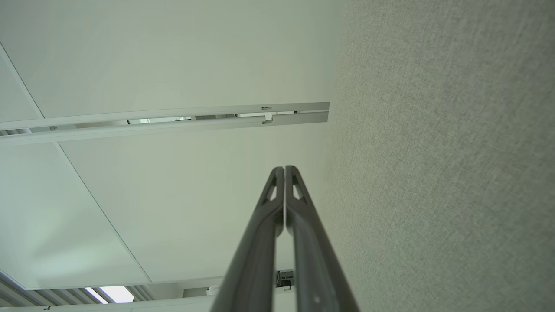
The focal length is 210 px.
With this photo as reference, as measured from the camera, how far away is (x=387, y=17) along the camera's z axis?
0.200 meters

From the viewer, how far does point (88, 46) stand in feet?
1.978

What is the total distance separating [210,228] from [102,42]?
2.785 feet

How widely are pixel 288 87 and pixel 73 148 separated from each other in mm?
814

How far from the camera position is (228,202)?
0.965 m

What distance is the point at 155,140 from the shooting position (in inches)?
30.46

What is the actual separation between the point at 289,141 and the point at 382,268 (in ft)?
2.029

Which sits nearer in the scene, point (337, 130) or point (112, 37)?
point (337, 130)

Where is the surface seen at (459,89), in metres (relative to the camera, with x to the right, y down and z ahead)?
(0.113, -0.041, 0.131)

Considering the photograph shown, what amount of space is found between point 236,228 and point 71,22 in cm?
97.4

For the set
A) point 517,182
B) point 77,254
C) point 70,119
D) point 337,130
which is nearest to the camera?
point 517,182

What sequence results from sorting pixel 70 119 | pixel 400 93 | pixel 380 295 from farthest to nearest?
pixel 70 119 > pixel 380 295 > pixel 400 93

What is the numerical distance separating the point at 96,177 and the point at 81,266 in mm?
697

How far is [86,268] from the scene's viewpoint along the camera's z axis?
3.731ft

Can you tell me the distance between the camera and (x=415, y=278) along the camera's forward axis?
182mm

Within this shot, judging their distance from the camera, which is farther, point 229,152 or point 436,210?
point 229,152

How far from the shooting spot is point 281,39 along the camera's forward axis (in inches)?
24.85

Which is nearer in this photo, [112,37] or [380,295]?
[380,295]

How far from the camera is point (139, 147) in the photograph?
2.570 feet

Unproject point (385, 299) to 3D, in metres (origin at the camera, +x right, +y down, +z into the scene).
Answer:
(0.117, 0.158, 0.229)

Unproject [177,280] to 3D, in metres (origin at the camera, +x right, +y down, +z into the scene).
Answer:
(-0.602, 0.745, 1.251)

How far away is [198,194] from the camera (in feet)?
3.044

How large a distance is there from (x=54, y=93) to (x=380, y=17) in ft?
3.134
